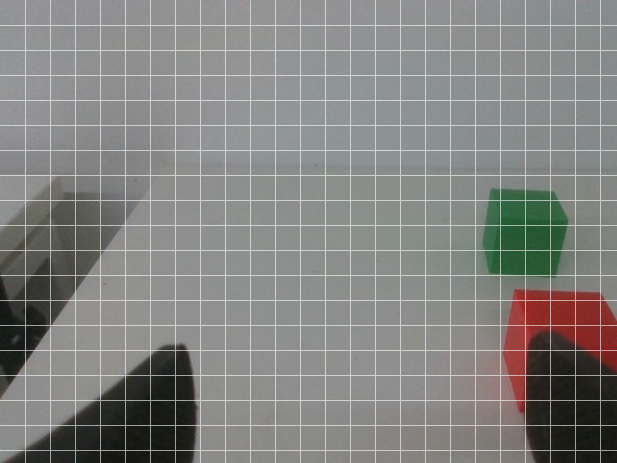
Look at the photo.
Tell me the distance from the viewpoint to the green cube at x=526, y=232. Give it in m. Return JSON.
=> {"estimate_m": 0.431}
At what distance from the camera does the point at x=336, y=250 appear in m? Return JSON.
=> {"estimate_m": 0.496}
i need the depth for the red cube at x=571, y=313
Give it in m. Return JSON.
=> {"estimate_m": 0.313}
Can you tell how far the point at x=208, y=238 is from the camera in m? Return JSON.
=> {"estimate_m": 0.522}
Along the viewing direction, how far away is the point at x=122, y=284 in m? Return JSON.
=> {"estimate_m": 0.462}
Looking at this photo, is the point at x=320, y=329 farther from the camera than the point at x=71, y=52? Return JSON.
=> {"estimate": false}
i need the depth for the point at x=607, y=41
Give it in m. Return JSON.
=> {"estimate_m": 0.565}
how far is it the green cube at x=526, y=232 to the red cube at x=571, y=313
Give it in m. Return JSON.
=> {"estimate_m": 0.128}
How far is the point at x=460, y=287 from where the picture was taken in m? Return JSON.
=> {"estimate_m": 0.442}
